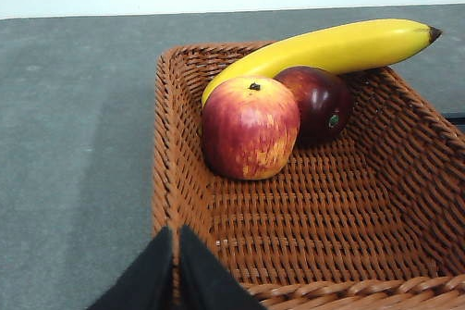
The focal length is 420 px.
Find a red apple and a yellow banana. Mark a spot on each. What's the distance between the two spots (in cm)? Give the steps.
Red apple: at (250, 114), depth ≈ 27.8 cm
Yellow banana: at (371, 43), depth ≈ 33.5 cm
Gap in the image plane ≈ 12.1 cm
Depth gap = 33.5 - 27.8 = 5.7 cm
Total distance = √(gap in the image plane² + depth gap²) = √(12.1² + 5.7²) = 13.4 cm
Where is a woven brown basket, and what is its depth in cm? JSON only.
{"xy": [348, 241], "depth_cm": 26.9}
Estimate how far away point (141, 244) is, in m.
0.279
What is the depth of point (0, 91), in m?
0.475
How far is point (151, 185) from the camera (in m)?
0.330
